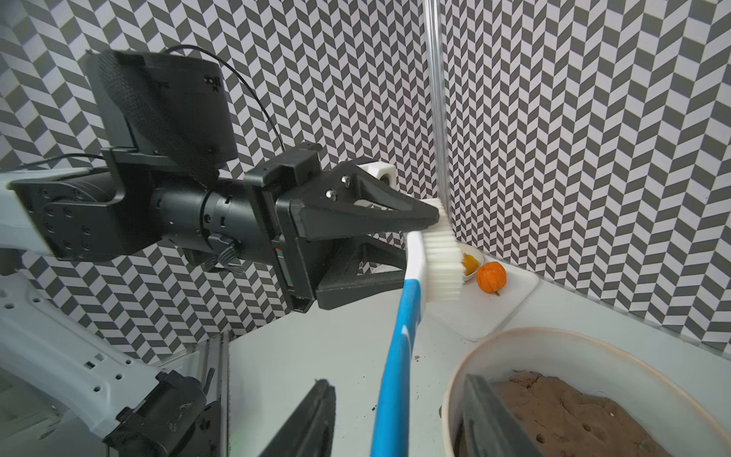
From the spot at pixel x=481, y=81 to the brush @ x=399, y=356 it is 705 millimetres.
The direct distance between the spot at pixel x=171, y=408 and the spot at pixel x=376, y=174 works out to 366 millimetres.
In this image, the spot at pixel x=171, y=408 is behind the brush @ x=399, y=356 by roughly 226 millimetres.
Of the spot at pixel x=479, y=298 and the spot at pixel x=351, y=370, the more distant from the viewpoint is the spot at pixel x=479, y=298.
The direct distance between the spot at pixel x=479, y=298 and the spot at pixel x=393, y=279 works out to 507 millimetres.
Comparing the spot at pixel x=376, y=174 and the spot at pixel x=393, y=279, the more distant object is the spot at pixel x=376, y=174.
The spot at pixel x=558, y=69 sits 477 millimetres from the camera.
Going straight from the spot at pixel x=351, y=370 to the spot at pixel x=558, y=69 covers 647 millimetres.
